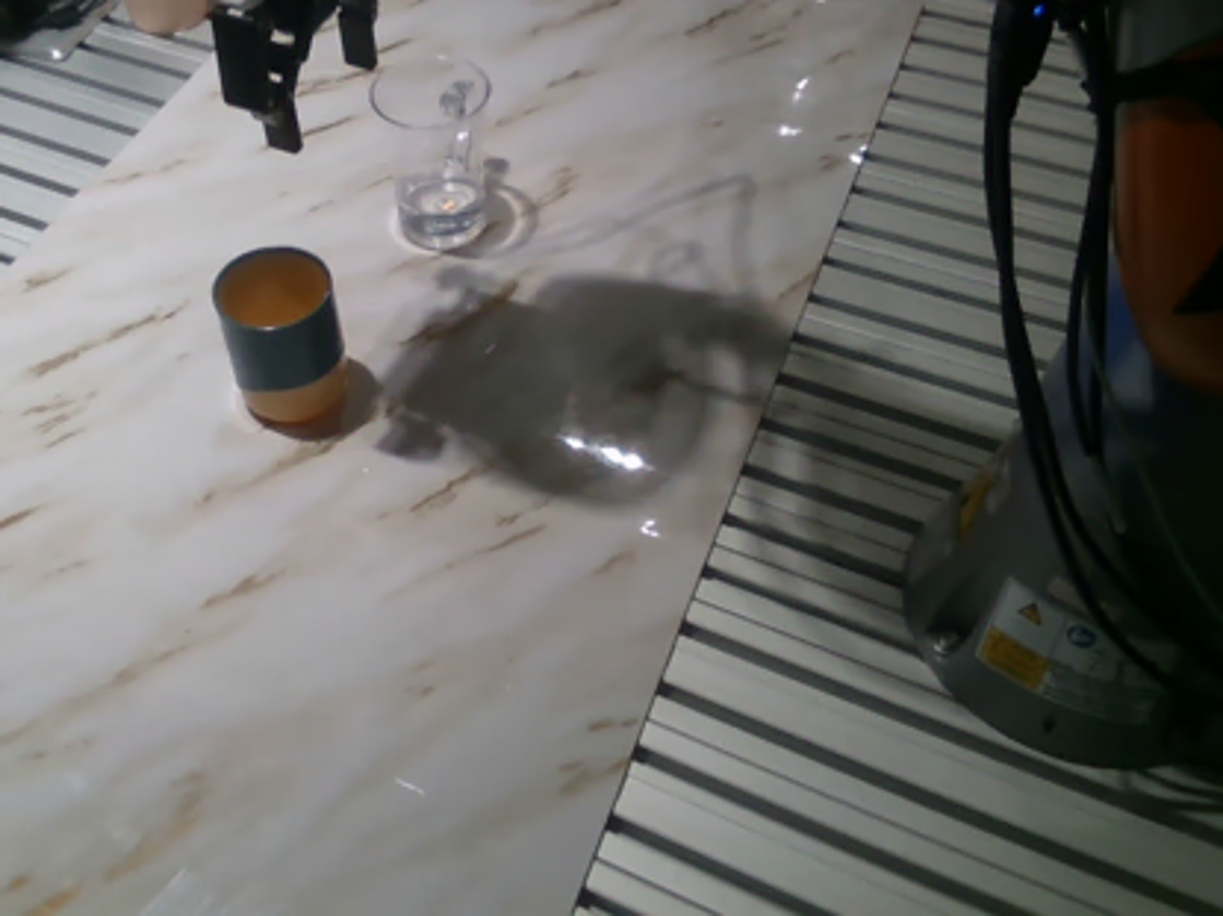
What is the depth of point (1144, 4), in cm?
48.4
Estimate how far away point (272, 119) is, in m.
0.779
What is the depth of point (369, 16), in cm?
83.2
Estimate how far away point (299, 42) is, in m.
0.756
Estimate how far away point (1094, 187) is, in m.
0.536
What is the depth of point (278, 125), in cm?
78.2
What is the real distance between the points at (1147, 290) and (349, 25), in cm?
50.5
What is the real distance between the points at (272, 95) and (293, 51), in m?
0.028
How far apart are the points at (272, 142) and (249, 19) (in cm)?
9.1
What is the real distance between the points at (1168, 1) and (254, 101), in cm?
46.0
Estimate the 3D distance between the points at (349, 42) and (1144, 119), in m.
0.499
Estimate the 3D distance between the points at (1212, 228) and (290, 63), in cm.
48.0
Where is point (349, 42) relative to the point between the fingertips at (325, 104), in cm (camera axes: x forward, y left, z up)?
1.6, -1.3, 4.2
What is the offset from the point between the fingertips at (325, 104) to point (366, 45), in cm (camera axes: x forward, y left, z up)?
1.0, -2.4, 3.9
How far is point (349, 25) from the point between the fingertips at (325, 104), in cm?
5.2
